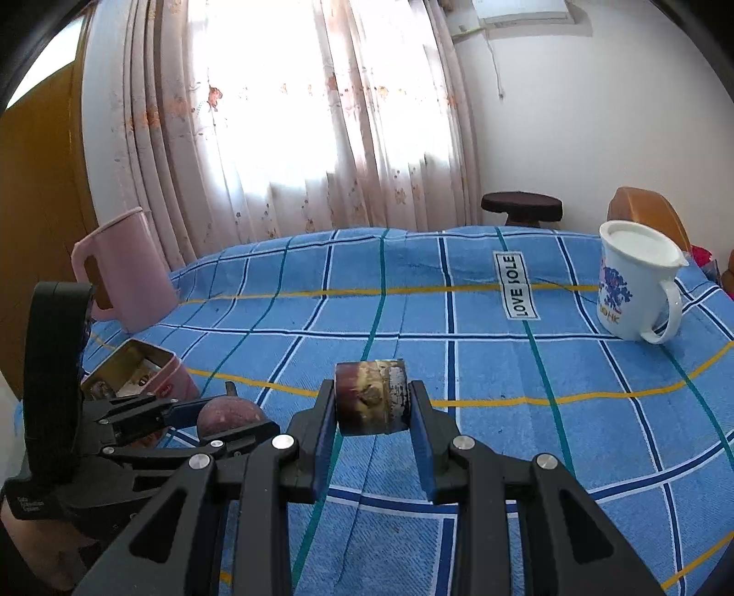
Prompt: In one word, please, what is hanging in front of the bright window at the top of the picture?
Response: Curtains

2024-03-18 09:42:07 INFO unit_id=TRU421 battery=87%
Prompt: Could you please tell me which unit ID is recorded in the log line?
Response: The unit ID recorded in the log line is TRU421.

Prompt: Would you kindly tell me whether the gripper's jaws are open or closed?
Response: The jaws are partly open, with a small cylindrical object between their tips.

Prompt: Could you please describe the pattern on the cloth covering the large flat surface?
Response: It is blue with a checked pattern of crossing white, navy, green and yellow lines.

Prompt: Tell me whether the spot at pixel (381, 333) is closer to the camera than the curtain at (298, 115). (yes/no)
Response: Yes

Prompt: What is the Euclidean distance between the spot at pixel (533, 158) and the curtain at (298, 115)? Use mm. Number only.
Response: 1816

Prompt: the depth at the spot at pixel (332, 469)? Use mm. Number only.
Response: 159

